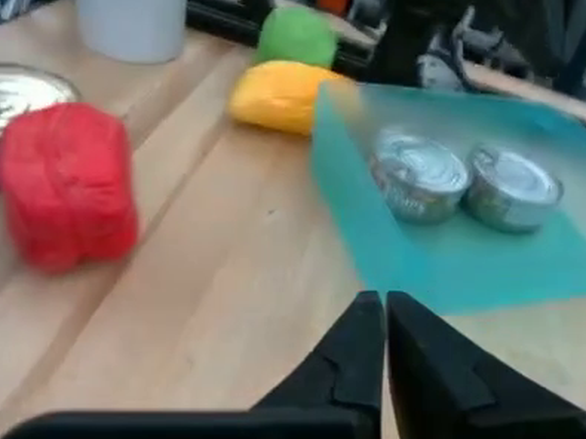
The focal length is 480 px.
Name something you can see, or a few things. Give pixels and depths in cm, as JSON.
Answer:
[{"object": "red pepper", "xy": [70, 183], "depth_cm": 24.5}]

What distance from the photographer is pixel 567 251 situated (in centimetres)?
29.1

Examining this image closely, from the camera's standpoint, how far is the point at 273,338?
0.883ft

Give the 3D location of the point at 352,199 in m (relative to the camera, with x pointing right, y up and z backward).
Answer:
(0.040, 0.013, -0.317)

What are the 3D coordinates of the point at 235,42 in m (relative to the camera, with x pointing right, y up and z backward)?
(-0.063, 0.196, -0.542)

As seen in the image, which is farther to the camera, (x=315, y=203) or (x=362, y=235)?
(x=315, y=203)

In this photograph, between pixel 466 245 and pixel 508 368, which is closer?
pixel 508 368

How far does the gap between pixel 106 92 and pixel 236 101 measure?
11.0 cm

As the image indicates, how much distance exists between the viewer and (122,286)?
27.5cm

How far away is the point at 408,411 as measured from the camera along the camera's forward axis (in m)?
0.080

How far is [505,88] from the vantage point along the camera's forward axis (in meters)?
0.602

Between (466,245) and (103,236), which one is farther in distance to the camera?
(466,245)

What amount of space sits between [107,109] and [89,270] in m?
0.171

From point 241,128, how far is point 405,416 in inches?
14.16

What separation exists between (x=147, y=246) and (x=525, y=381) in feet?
0.874

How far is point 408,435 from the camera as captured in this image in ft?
0.266

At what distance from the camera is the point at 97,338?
0.817 feet

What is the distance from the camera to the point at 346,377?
6.5 cm
